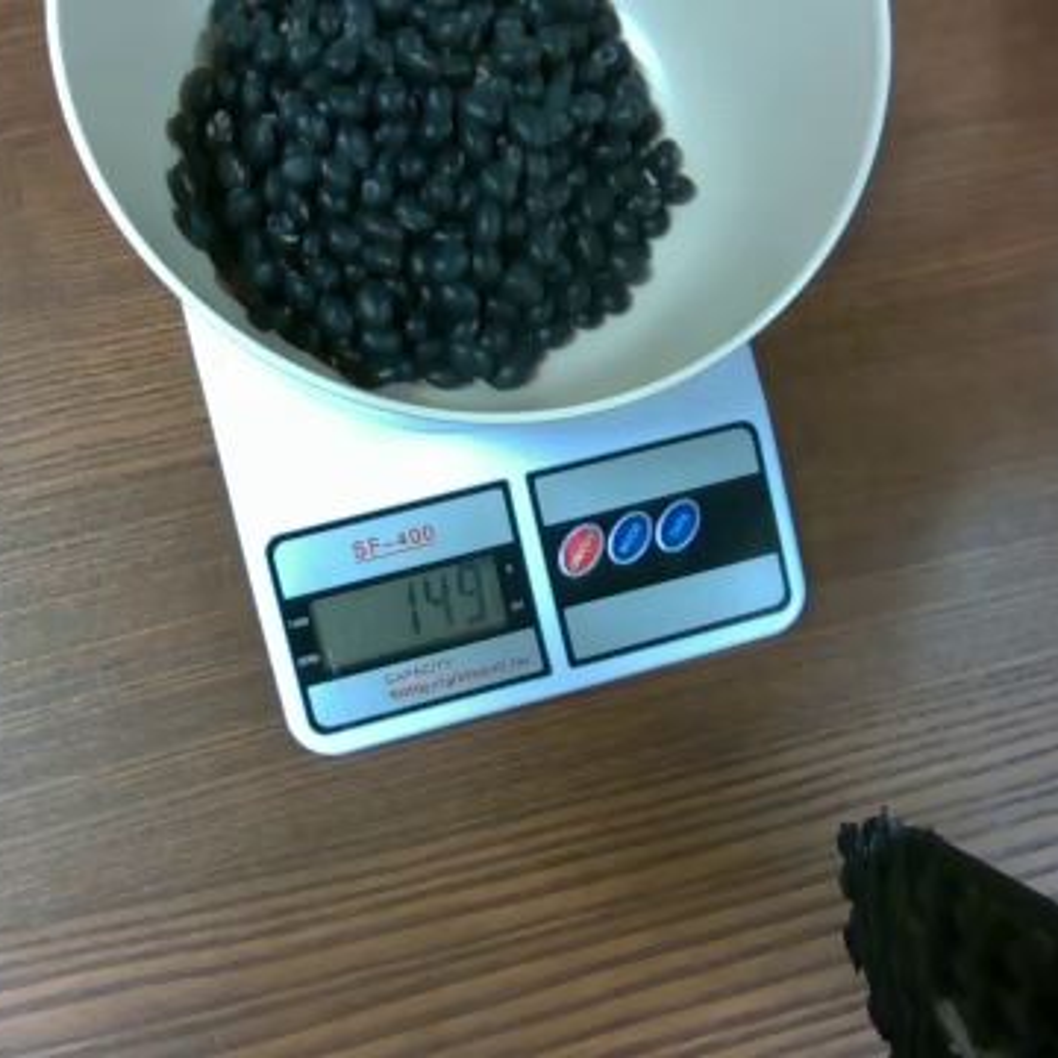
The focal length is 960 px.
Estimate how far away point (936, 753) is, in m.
0.29
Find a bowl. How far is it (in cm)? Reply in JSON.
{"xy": [768, 69], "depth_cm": 22.6}
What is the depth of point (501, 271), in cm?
23.0
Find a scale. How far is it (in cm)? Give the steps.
Location: (495, 562)
Edges: (243, 541), (766, 413)
Span in the image = sqrt((766 - 243)^2 + (541 - 413)^2) = 538 px
True span: about 15.0 cm
Distance = focal length * true span / span in the image = 960 * 15.0 / 538 = 26.8 cm
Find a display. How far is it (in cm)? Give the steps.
Location: (389, 618)
Edges: (318, 640), (502, 588)
Span in the image = sqrt((502 - 318)^2 + (640 - 588)^2) = 191 px
True span: about 5.2 cm
Distance = focal length * true span / span in the image = 960 * 5.2 / 191 = 26.1 cm
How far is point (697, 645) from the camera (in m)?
0.27
